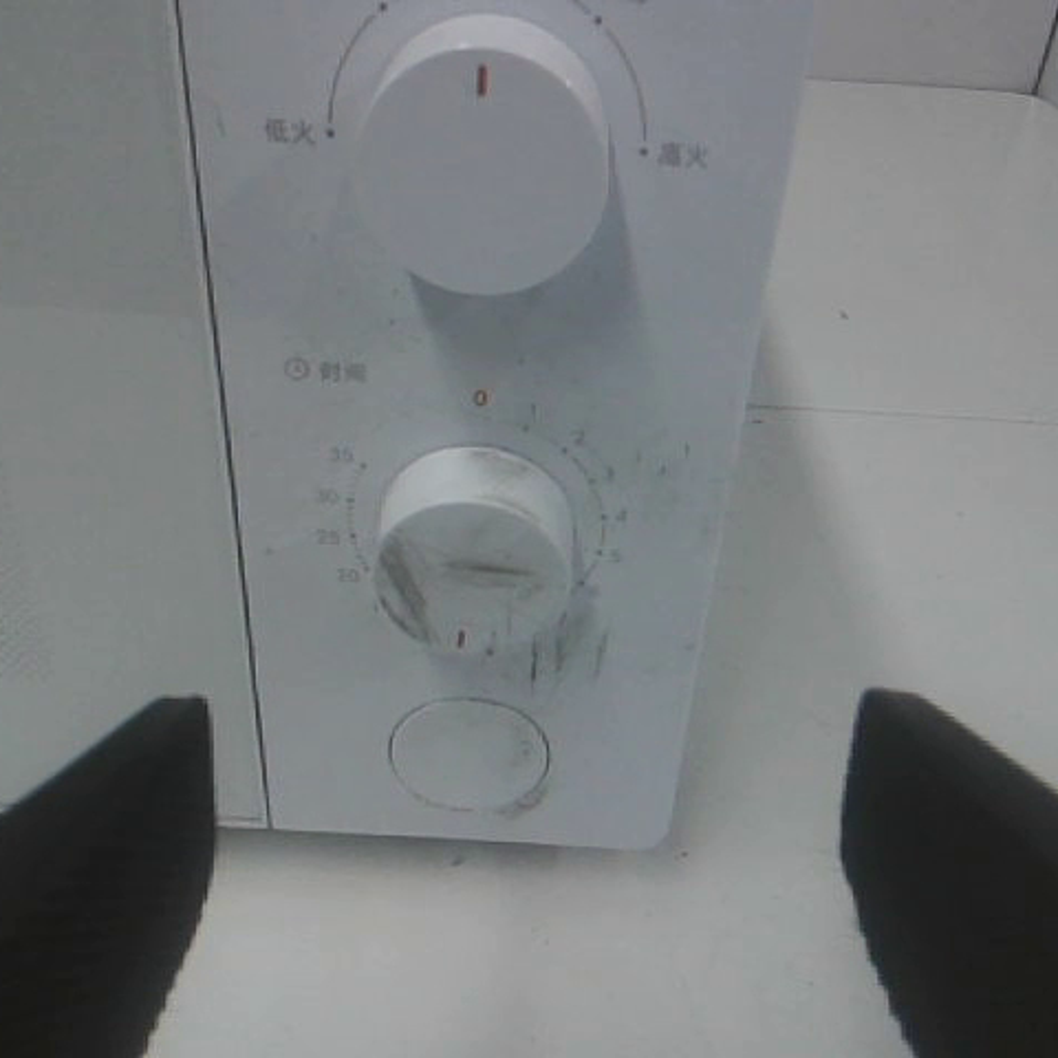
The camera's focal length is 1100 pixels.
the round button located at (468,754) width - 3.5 cm
